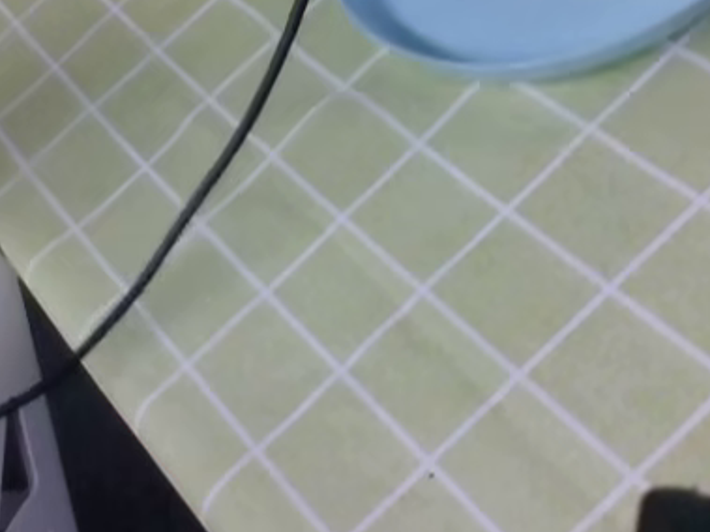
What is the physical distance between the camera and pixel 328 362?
363 mm

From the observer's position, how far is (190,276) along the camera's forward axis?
40.0cm

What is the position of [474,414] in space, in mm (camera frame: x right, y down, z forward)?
(35, 43, 337)

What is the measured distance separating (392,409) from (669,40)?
0.144m

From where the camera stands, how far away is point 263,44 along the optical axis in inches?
17.19

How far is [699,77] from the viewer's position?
359 millimetres

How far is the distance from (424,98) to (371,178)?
1.33 inches

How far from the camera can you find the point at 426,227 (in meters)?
0.372

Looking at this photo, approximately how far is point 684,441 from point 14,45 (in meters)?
0.334

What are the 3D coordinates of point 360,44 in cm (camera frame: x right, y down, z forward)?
(0.2, -8.1, 41.8)

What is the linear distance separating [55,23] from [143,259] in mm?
142

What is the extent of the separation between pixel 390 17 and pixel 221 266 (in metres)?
0.108

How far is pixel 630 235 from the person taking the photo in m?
0.344

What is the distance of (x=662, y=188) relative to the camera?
0.347 metres

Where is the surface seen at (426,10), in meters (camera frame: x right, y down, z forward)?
(0.025, -0.091, 0.410)

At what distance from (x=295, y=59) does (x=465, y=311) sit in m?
0.130

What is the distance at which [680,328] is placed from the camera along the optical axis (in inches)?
12.84

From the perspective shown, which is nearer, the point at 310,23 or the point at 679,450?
the point at 679,450

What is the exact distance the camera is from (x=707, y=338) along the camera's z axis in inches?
12.69
